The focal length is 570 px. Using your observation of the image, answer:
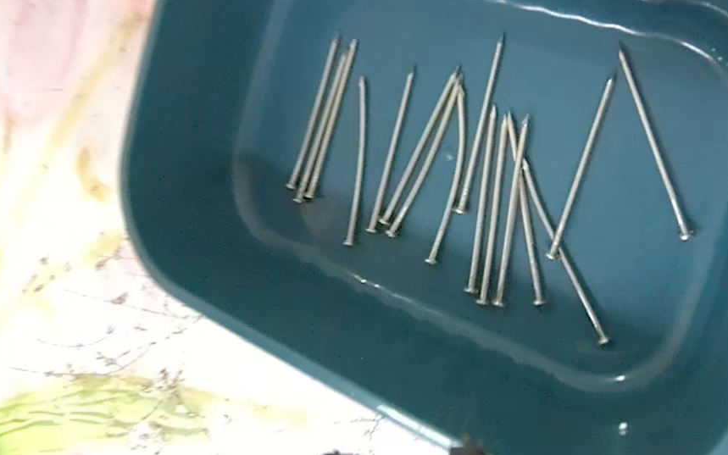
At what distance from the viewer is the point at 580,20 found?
21.8cm

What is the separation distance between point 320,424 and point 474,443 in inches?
4.70

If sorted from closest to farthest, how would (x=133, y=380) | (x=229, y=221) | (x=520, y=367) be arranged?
(x=520, y=367), (x=229, y=221), (x=133, y=380)

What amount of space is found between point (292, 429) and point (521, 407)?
0.129 m

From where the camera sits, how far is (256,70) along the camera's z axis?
28.5 centimetres

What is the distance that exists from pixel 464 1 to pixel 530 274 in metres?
0.113

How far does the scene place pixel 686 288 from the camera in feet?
0.685

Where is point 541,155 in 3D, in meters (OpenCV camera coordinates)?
(0.074, -0.029, 0.231)

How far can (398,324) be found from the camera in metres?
0.251

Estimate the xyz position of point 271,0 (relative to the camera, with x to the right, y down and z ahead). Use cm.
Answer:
(-4.5, -10.6, 27.4)

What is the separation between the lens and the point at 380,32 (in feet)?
0.849

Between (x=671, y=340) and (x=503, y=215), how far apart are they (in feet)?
0.248

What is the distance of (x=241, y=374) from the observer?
0.311m

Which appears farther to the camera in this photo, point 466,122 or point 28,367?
point 28,367

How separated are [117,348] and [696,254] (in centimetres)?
30.6

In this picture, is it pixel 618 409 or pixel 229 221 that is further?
pixel 229 221

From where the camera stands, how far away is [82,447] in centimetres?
36.5

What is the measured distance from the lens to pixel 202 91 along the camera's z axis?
0.267 m

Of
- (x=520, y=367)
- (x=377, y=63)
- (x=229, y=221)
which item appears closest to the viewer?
(x=520, y=367)

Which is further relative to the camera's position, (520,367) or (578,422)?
(520,367)

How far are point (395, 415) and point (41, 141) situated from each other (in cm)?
30.0

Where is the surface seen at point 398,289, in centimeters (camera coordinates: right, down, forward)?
(1.7, 2.5, 26.2)

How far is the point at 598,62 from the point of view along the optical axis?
0.217 meters
